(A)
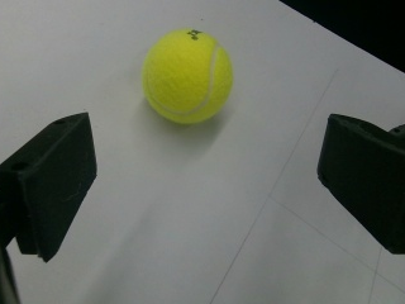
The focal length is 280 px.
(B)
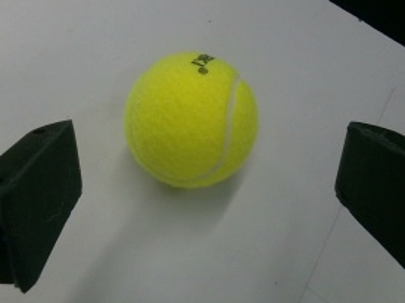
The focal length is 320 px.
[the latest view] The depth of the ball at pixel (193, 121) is 13.3 cm.
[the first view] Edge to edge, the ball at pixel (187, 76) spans 6.3 cm.
